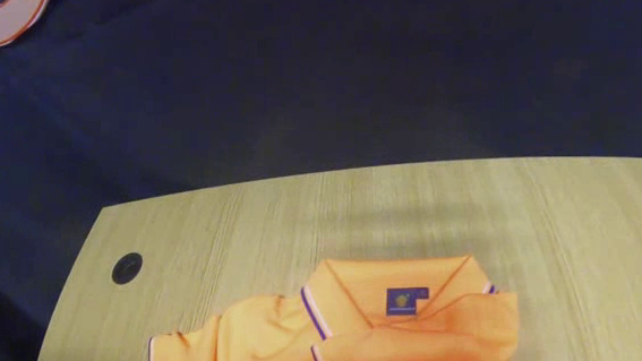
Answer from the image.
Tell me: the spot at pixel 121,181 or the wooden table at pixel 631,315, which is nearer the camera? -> Closer: the wooden table at pixel 631,315
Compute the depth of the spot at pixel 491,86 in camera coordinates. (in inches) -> 13.4 in, roughly.
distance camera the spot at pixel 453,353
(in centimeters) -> Maybe 25.0 cm.
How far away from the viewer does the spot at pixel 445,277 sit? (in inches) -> Around 12.7 in.
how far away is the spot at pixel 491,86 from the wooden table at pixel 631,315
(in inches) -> It's about 11.8 in.
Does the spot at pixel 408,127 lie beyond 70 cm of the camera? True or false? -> False
